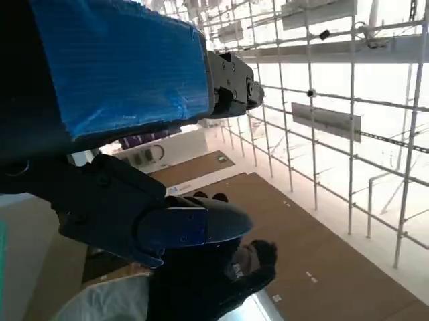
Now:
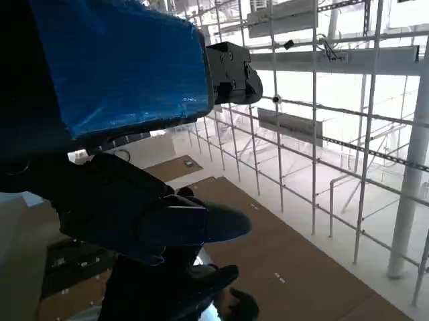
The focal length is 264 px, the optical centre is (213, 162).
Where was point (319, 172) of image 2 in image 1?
[356, 169]
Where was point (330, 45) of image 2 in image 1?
[371, 33]
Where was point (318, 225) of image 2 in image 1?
[355, 225]
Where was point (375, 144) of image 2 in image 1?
[420, 140]
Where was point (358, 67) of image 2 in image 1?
[403, 56]
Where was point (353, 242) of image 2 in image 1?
[394, 244]
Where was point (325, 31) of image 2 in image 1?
[365, 18]
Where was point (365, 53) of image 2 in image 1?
[411, 40]
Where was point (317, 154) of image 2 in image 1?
[354, 150]
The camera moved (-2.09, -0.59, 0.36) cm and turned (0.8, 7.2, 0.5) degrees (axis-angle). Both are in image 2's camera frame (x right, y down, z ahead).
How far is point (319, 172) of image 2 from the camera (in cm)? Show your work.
Match in image 1: (356, 169)
Lens distortion: small
Without the rotation = (356, 169) rotated by (-0.8, -7.2, -0.5) degrees = (316, 171)
Disparity in x = 316 - 319 = -3 px, too small to triangulate
Estimated depth: about 301.5 cm
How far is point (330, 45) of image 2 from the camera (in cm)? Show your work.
Match in image 1: (371, 33)
Lens distortion: small
Without the rotation = (371, 33) rotated by (-0.8, -7.2, -0.5) degrees = (327, 44)
Disparity in x = 327 - 330 = -3 px, too small to triangulate
Estimated depth: about 225.5 cm
